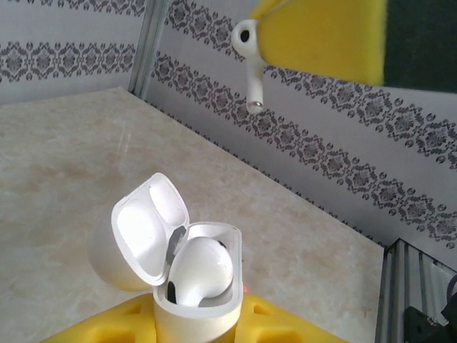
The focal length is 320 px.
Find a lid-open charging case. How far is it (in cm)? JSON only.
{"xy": [136, 239], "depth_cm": 7.7}
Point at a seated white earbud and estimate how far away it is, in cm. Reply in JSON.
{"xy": [201, 271], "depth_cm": 7.4}
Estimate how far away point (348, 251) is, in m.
0.57
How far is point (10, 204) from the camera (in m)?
0.40
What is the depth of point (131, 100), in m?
0.77
